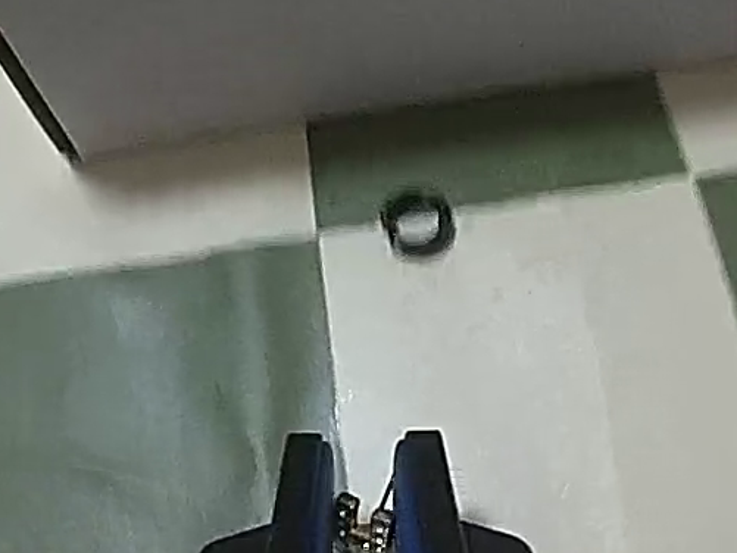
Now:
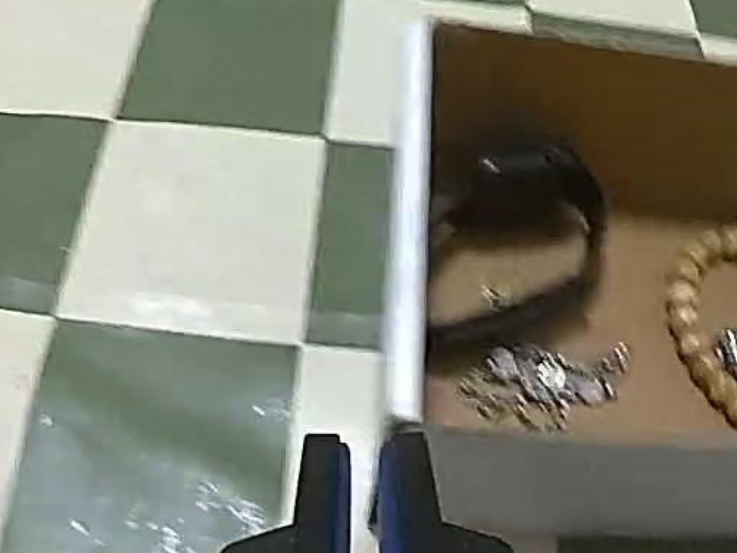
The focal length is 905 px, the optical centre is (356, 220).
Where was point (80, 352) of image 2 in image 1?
out of view
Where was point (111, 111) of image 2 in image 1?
out of view
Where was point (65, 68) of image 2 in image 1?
out of view
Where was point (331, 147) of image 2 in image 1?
out of view
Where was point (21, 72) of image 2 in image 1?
out of view
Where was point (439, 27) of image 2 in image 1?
out of view
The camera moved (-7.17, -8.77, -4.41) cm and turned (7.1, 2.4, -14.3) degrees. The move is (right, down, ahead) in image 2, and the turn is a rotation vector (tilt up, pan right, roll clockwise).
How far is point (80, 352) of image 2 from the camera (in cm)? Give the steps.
Same point in image 1: out of view, so can't triangulate
Depth ≈ 25.8 cm
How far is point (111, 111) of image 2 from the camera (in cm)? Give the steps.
Same point in image 1: out of view, so can't triangulate
Depth ≈ 31.4 cm
